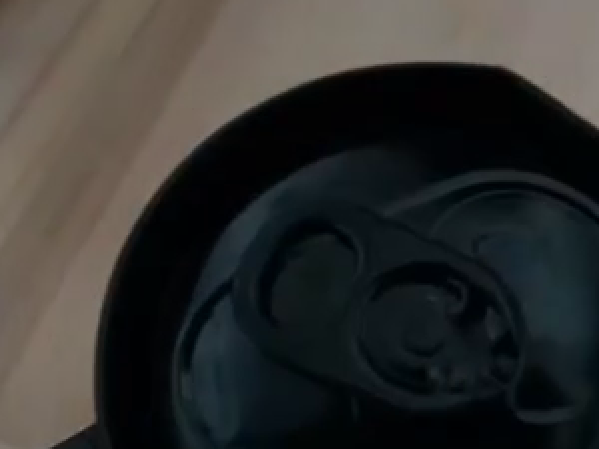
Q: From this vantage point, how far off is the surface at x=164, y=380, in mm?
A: 78 millimeters.
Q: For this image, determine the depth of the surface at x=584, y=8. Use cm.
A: 29.0 centimeters.
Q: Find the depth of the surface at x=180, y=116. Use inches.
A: 10.2 inches.
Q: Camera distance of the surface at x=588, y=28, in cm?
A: 28.4 centimeters.
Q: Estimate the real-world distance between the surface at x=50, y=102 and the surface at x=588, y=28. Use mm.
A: 227 millimeters.
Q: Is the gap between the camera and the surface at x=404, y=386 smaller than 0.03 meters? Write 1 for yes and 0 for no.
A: 0
